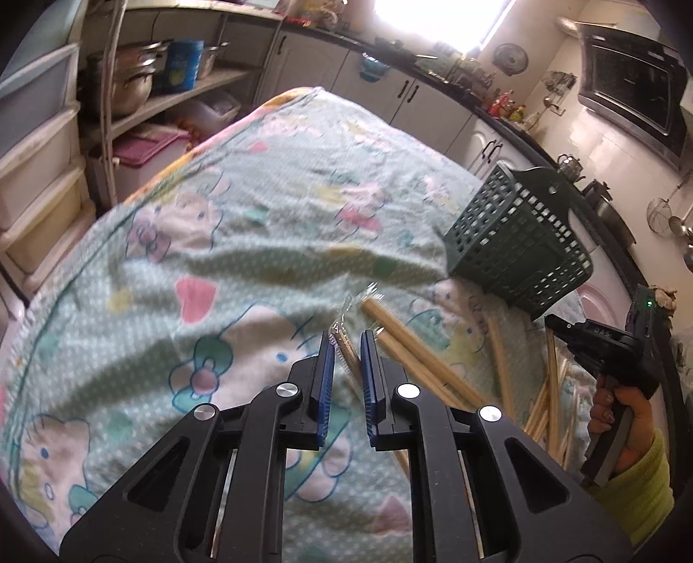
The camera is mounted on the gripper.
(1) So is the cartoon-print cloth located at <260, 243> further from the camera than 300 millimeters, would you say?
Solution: No.
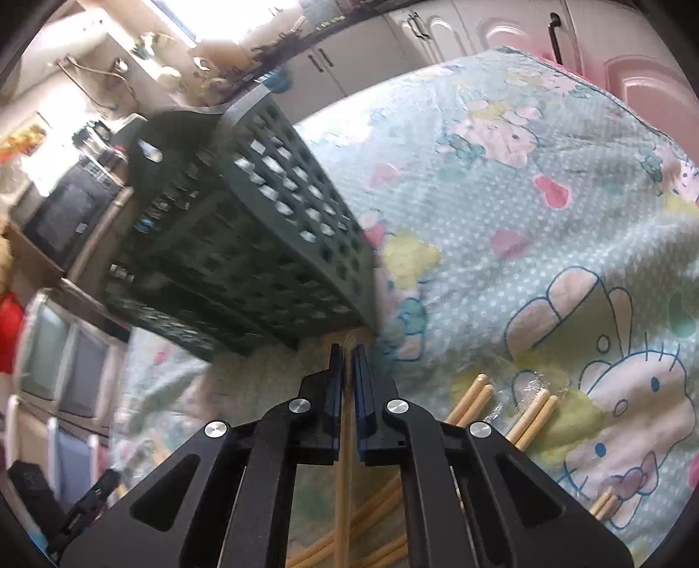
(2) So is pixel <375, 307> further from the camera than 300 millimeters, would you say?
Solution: No.
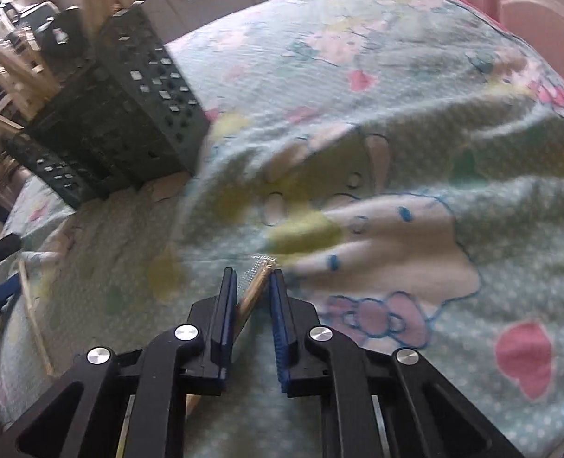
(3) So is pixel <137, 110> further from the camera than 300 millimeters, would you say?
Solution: No.
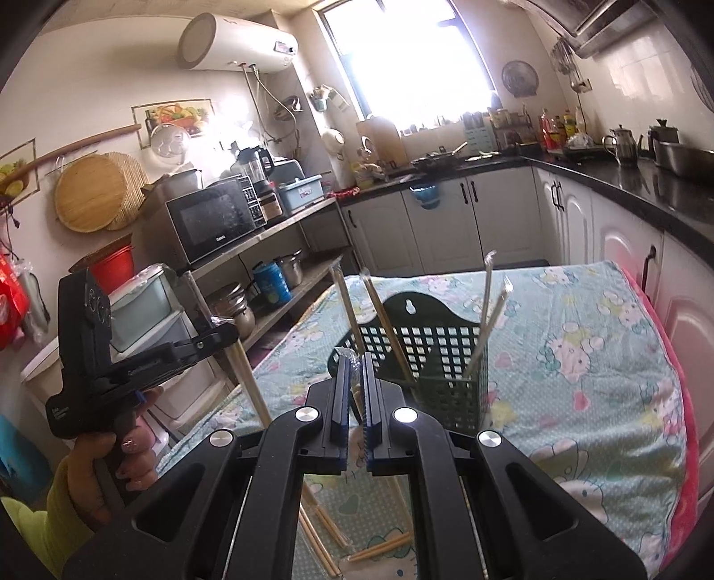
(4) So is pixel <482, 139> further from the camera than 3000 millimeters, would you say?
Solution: No.
